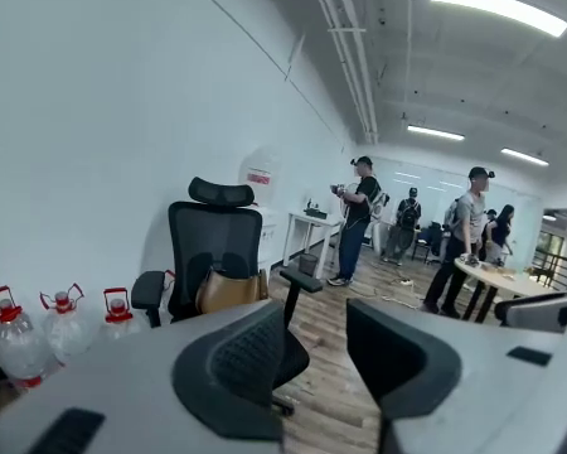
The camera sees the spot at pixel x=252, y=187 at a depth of 149.5 centimetres.
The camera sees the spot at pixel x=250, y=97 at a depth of 132.6 centimetres.
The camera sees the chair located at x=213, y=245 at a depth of 103.0 centimetres.
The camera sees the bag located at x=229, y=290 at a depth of 90.0 centimetres.
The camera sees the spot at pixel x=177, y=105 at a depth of 90.8 centimetres.
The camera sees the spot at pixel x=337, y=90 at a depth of 262.3 centimetres.
